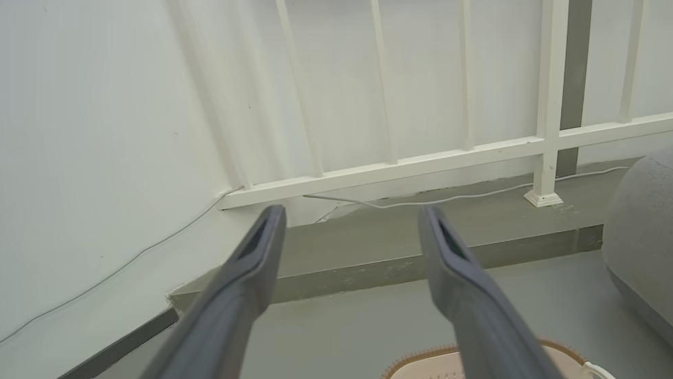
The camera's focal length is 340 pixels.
delta depth the spot at (76, 164) vs the spot at (465, 268) in centimeters? Answer in JSON.
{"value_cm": 55}

does the camera sit more than 10 centimetres from the spot at (474, 347)
Answer in JSON.
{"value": false}

Between the spot at (160, 50) and the spot at (465, 268), how far is it in centimeters? Answer in JSON.
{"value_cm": 80}

